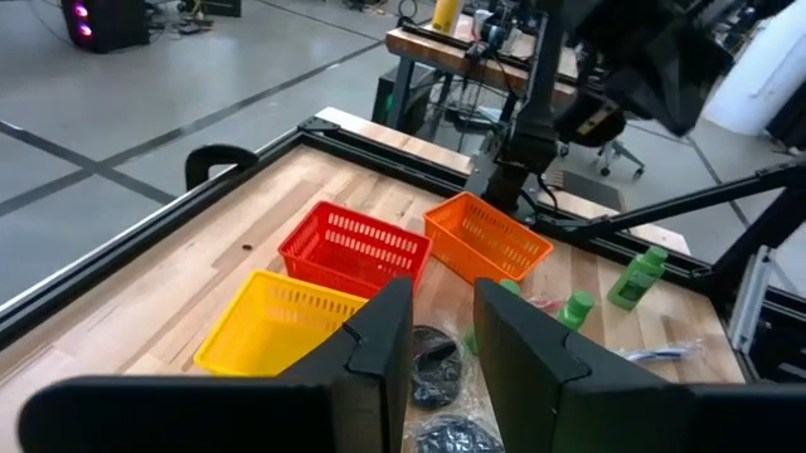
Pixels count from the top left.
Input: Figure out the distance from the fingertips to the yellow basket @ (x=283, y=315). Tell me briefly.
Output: Approximately 13.3 inches.
